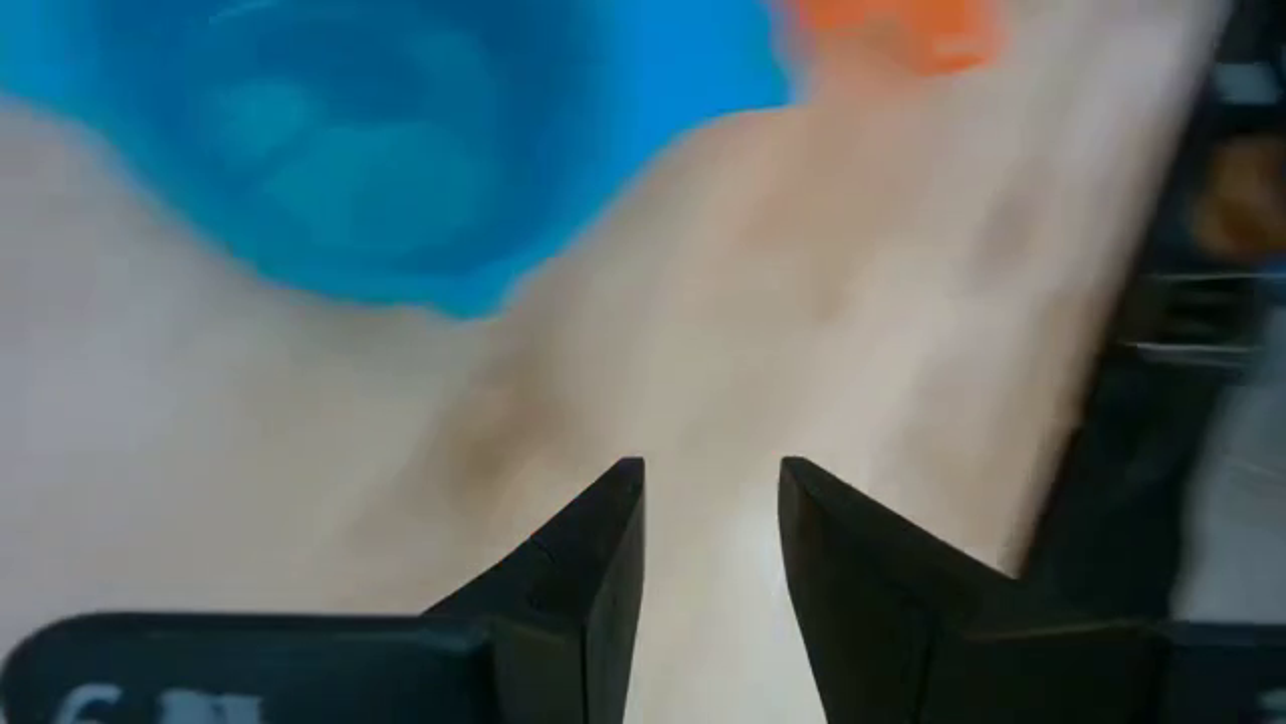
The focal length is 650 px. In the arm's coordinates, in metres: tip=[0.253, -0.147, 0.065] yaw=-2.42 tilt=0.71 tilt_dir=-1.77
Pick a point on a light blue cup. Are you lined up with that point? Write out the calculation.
Light blue cup: at (394, 141)
Where the gripper would land if lowered vertically: (535, 455)
Error right in the image ≈ -0.036 m
Error up in the image ≈ 0.074 m
Image right, in the arm's axes = (cos(yaw), sin(yaw)) = (cos(-2.42), sin(-2.42)) = (-0.751, -0.661)
Image up, in the arm's axes = (-sin(yaw), cos(yaw)) = (0.661, -0.751)
Move = error right × image right + error up × image up = -0.036 × (-0.751, -0.661) + 0.074 × (0.661, -0.751) = (0.076, -0.032) m
Goal = tip + move = (0.253, -0.147) + (0.076, -0.032) = (0.329, -0.179) m
Distance to move = √(0.076² + (-0.032)²) = 0.082 m
Lined up (within 0.02 m)? 0.082 ≥ 0.02, so no
